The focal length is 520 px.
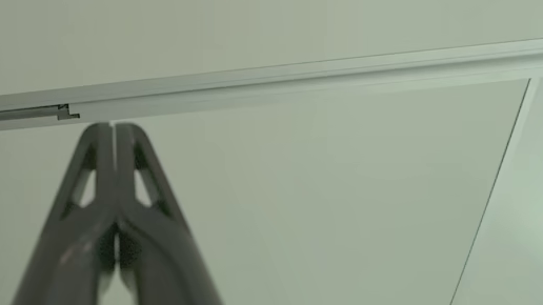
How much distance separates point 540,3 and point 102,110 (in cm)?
68.2

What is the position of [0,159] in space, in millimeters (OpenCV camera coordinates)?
(-430, 16, 767)

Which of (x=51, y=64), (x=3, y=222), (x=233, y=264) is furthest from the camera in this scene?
(x=233, y=264)

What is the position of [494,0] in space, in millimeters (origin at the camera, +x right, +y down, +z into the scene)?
(323, -229, 857)

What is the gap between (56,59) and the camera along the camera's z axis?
0.69m

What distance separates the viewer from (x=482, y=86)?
0.96 m

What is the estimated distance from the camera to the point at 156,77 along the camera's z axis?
766 millimetres

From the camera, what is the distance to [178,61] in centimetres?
76.2

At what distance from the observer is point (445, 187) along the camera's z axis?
1095mm

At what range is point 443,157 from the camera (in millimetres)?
1041

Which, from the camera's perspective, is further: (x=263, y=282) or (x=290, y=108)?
(x=263, y=282)

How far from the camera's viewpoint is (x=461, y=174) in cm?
108.2

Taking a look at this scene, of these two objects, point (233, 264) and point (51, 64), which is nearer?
point (51, 64)

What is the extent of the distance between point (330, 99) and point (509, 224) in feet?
1.78

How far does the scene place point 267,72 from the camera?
81.8cm

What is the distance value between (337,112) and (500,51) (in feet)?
0.87

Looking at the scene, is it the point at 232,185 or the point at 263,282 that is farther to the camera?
the point at 263,282

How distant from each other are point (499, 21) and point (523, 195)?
1.392 ft

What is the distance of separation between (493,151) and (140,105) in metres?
0.65

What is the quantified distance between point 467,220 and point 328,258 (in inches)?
11.07

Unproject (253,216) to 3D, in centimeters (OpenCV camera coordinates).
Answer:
(-3.6, 11.6, 100.1)

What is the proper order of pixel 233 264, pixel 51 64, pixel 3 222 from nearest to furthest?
pixel 51 64 < pixel 3 222 < pixel 233 264

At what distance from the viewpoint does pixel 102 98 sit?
0.76 m
